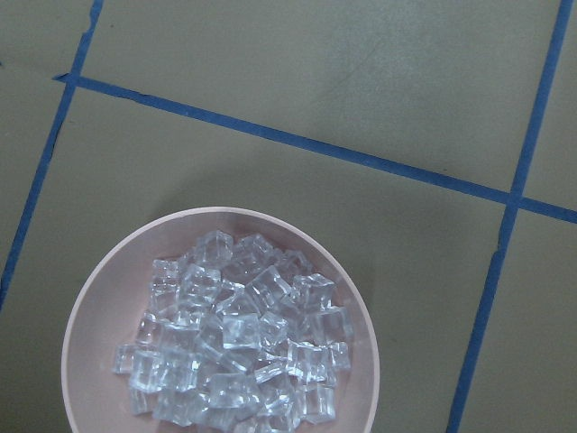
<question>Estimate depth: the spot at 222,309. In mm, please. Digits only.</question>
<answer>302</answer>
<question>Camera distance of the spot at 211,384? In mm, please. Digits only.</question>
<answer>299</answer>
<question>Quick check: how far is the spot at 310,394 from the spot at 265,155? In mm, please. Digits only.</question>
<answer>197</answer>
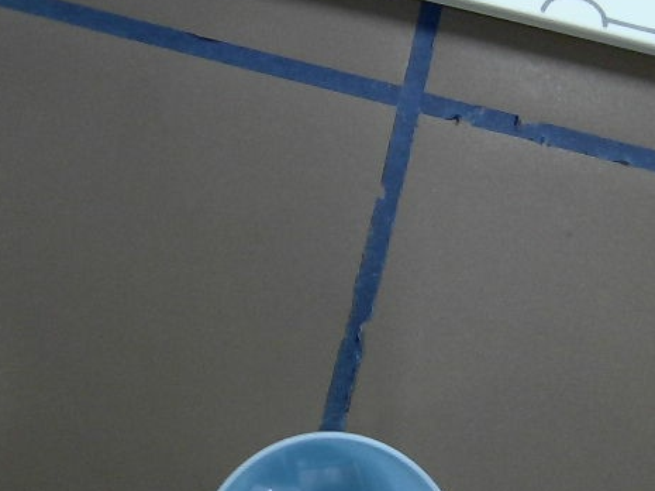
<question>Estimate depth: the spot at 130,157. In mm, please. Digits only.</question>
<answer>278</answer>
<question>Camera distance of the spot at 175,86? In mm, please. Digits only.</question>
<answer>285</answer>
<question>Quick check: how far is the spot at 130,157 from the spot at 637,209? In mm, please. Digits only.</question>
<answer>220</answer>
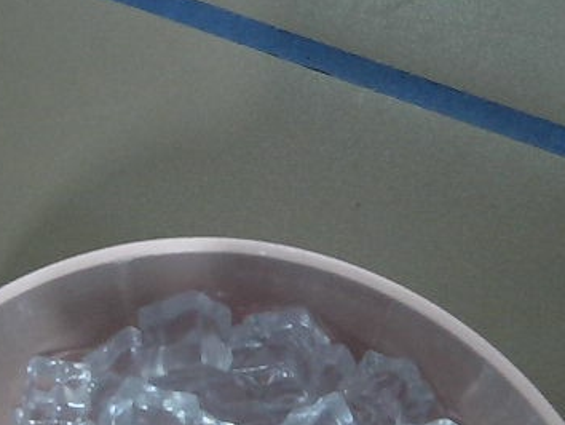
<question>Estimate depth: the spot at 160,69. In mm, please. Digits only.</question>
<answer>274</answer>
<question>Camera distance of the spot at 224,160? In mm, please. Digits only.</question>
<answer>271</answer>
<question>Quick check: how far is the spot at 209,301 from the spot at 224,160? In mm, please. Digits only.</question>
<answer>71</answer>
